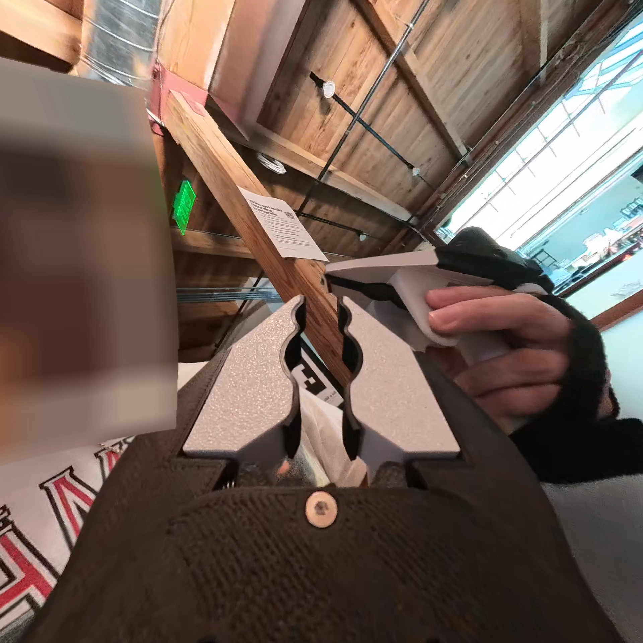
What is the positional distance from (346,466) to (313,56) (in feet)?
10.439

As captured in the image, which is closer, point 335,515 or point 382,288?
point 335,515

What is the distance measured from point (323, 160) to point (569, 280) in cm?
285.4

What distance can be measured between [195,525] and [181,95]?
2139mm

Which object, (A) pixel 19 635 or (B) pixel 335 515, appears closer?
(B) pixel 335 515

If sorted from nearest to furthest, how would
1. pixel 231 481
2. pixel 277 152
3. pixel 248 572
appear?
1. pixel 248 572
2. pixel 231 481
3. pixel 277 152

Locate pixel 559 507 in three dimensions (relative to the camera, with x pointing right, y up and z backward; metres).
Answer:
(0.176, -0.138, -0.200)

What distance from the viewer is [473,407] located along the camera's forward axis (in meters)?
0.074

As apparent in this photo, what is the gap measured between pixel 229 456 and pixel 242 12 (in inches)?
83.39

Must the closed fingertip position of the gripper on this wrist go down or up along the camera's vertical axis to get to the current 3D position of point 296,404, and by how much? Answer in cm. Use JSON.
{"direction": "down", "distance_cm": 3.7}

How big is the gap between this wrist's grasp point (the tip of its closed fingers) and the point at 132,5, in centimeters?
174.7

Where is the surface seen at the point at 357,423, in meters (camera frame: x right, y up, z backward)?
(0.009, -0.026, -0.070)

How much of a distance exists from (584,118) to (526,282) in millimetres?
6727

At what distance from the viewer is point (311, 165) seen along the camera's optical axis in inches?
112.93

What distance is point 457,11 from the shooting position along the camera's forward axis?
269.7 cm

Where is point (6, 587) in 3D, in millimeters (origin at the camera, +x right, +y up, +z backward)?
(-187, -158, -161)

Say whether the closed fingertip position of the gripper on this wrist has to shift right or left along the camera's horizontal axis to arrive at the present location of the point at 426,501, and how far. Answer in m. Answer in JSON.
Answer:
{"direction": "right", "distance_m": 0.020}

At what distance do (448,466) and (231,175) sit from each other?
144.9cm

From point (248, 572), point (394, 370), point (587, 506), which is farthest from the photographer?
point (587, 506)

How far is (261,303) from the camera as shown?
4.076 metres

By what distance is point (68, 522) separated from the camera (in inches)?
7.59

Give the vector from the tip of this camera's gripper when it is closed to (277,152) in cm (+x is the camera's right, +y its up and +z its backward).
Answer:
(-41.5, 156.1, -236.7)

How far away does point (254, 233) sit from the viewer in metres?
1.188

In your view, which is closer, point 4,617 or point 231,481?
point 231,481

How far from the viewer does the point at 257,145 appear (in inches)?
91.57

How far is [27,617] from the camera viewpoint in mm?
154

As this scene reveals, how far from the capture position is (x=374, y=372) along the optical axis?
85mm
